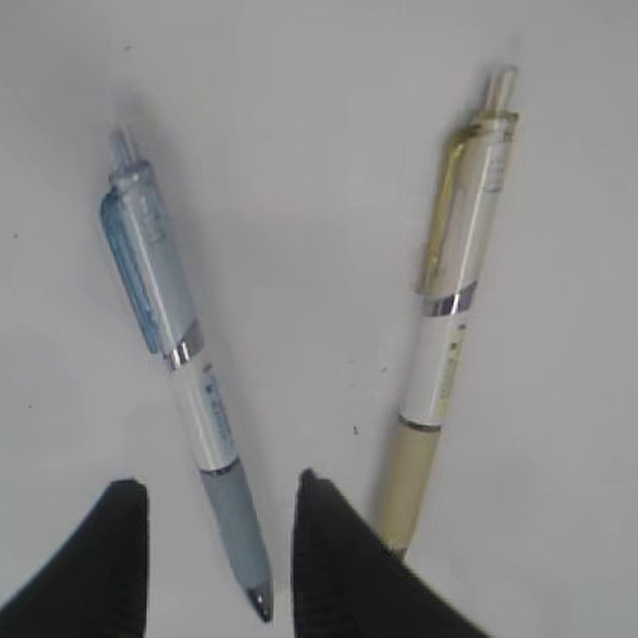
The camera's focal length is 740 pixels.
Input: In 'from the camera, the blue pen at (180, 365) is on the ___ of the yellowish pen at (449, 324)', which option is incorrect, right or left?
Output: right
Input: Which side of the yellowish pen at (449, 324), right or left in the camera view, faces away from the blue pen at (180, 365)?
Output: right
